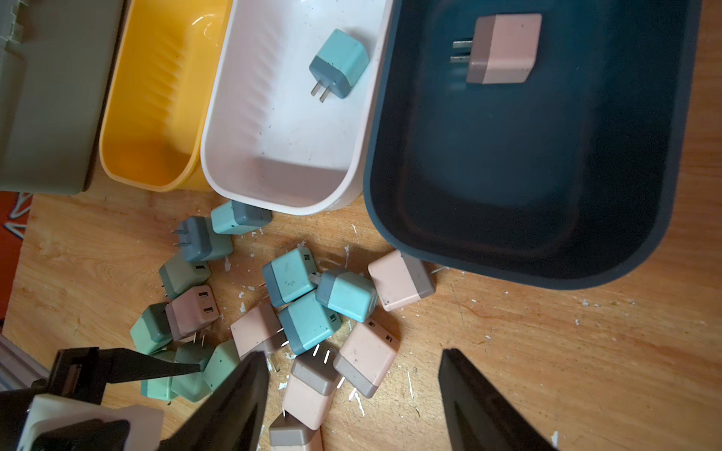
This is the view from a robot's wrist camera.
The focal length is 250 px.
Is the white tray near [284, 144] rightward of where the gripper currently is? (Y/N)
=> N
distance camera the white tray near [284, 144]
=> Looks like 28.7 centimeters.
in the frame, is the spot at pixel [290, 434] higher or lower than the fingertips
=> In the frame, the spot at pixel [290, 434] appears lower than the fingertips.
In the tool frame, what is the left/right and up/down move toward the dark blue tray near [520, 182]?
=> It needs 13.4 centimeters to the right and 2.2 centimeters up.
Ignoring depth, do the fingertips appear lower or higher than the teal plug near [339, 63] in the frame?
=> The fingertips are lower in the frame.
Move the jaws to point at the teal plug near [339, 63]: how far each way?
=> 1.5 centimeters to the left and 10.5 centimeters up, then it's aligned.
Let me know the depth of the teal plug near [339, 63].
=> The camera is 24.1 centimeters from the teal plug near [339, 63].
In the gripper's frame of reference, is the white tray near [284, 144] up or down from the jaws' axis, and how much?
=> Estimate: 3.1 centimeters up.
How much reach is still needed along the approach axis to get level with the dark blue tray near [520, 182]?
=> 13.5 centimeters along the approach axis.
